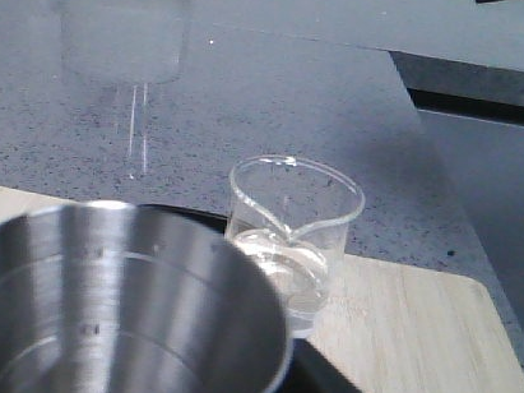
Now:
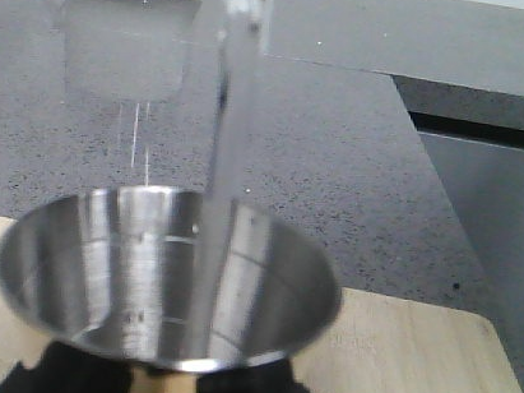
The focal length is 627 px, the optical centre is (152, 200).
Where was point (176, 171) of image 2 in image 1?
[169, 143]
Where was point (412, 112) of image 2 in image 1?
[411, 89]
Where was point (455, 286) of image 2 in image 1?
[450, 254]
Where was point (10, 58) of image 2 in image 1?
[4, 34]
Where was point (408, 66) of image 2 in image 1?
[407, 43]
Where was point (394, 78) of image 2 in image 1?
[392, 54]
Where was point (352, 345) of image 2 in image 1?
[343, 307]
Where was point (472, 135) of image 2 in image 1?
[471, 112]
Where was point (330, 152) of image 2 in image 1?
[326, 125]
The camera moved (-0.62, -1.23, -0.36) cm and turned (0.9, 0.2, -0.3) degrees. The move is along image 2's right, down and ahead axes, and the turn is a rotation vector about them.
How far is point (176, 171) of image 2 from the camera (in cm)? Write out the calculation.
Same point in image 1: (169, 143)
Lens distortion: small
With the camera's turn undone = (169, 143) rotated by (-0.9, -0.2, 0.3) degrees = (167, 153)
Disparity in y = 153 - 171 = -18 px
Pixels from centre = 153 - 200 = -47 px
Depth = (focal length · move down - pixels from centre · move ahead) / disparity = (627 · (-1.23) - (-47) · (-0.36)) / (-18) = (-771.21 - 16.92) / (-18) = -788.13 / (-18) = 43.8 cm
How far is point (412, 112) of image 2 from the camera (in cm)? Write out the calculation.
Same point in image 1: (411, 89)
Lens distortion: small
With the camera's turn undone = (411, 89) rotated by (-0.9, -0.2, 0.3) degrees = (408, 101)
Disparity in y = 101 - 112 = -11 px
Pixels from centre = 101 - 200 = -99 px
Depth = (focal length · move down - pixels from centre · move ahead) / disparity = (627 · (-1.23) - (-99) · (-0.36)) / (-11) = (-771.21 - 35.64) / (-11) = -806.85 / (-11) = 73.4 cm
